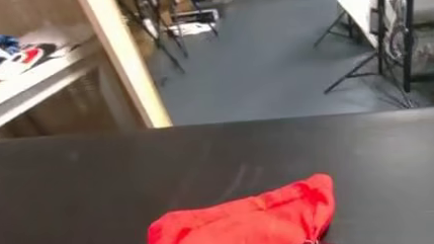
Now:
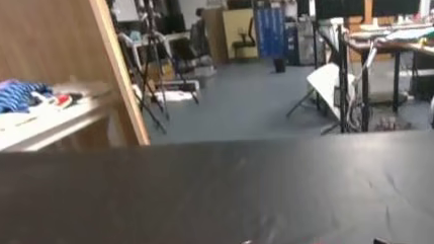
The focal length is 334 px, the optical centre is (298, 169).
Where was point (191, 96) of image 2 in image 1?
[210, 28]
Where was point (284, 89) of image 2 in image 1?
[311, 13]
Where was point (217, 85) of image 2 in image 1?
[237, 13]
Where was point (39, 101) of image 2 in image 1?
[1, 59]
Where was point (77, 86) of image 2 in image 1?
[53, 33]
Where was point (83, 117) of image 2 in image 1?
[61, 76]
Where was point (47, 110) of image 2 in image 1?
[9, 71]
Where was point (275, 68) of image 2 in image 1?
out of view
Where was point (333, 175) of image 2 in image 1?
[406, 220]
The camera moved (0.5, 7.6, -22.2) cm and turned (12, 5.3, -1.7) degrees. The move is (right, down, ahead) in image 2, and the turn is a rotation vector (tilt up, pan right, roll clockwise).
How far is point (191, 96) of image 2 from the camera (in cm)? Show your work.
In image 1: (210, 28)
Lens distortion: small
Corrected for the turn = (210, 28) rotated by (-12, -5.3, 1.7) degrees = (186, 99)
Disparity in x = 186 - 191 = -5 px, too small to triangulate
Depth ≈ 461.4 cm
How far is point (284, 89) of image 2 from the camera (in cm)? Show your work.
In image 1: (311, 13)
Lens distortion: small
Corrected for the turn = (311, 13) rotated by (-12, -5.3, 1.7) degrees = (283, 92)
Disparity in y = 92 - 89 = 3 px, too small to triangulate
Depth ≈ 457.2 cm
